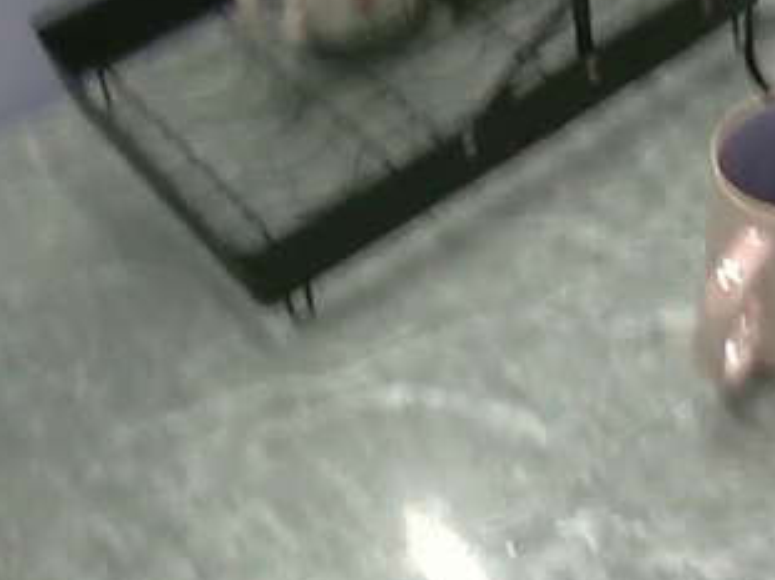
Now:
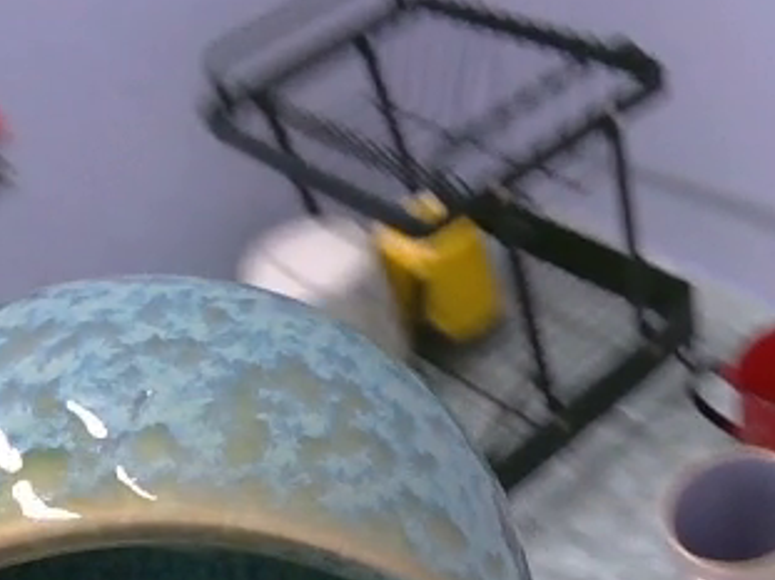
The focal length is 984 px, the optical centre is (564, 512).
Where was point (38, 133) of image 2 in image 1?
out of view
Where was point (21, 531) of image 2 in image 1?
out of view
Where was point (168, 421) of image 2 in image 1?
out of view
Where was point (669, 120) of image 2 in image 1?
out of view
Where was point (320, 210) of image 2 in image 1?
out of view
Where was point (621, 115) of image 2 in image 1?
out of view
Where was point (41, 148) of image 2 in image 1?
out of view
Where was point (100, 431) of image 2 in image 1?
out of view
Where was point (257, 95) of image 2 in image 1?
out of view
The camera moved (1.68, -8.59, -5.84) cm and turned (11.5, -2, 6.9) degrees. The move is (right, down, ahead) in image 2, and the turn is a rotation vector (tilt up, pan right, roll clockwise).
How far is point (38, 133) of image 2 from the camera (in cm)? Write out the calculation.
In image 1: out of view, so can't triangulate
Depth ≈ 70.9 cm
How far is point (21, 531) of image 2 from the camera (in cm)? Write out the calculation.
In image 1: out of view, so can't triangulate
Depth ≈ 8.9 cm
